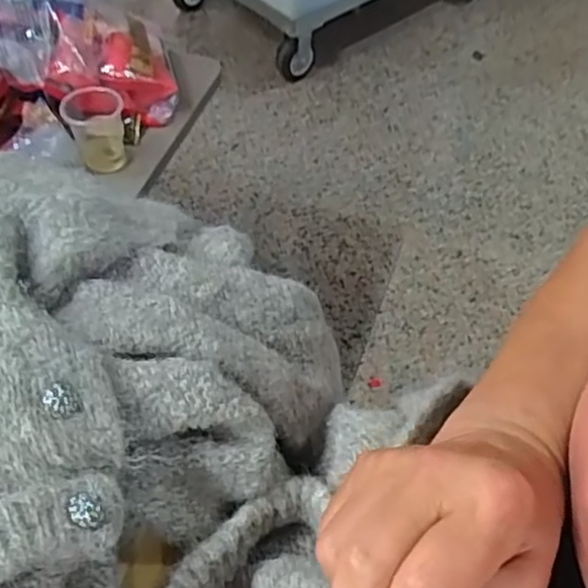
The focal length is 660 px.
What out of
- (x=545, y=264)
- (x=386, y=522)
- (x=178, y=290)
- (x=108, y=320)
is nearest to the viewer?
(x=386, y=522)

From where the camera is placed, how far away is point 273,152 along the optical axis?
1.643 m

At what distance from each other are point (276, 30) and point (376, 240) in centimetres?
75.5

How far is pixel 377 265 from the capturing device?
1410mm

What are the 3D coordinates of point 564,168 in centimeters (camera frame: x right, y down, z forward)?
(64.0, -29.0, 161.8)

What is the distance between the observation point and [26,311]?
0.981 feet

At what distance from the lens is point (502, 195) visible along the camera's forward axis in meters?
1.554

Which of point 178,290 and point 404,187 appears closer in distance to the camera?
point 178,290

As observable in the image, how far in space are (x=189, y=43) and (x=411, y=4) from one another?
0.639m

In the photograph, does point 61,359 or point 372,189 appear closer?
point 61,359

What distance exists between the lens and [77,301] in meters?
0.336

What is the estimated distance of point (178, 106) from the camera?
856 mm

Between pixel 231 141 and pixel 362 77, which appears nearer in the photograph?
pixel 231 141

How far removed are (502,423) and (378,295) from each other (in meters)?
1.092

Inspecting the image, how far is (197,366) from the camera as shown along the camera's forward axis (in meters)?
0.317

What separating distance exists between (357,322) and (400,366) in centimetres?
13.0

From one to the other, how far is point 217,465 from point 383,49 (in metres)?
1.806

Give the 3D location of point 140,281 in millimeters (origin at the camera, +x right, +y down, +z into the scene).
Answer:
(-85, -6, 366)

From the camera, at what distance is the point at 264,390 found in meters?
0.346

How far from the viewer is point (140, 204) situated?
429 mm

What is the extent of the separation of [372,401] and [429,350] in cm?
17.1

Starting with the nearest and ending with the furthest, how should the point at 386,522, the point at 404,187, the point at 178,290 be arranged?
the point at 386,522, the point at 178,290, the point at 404,187

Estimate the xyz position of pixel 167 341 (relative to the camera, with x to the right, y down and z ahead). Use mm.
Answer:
(-63, 25, 322)
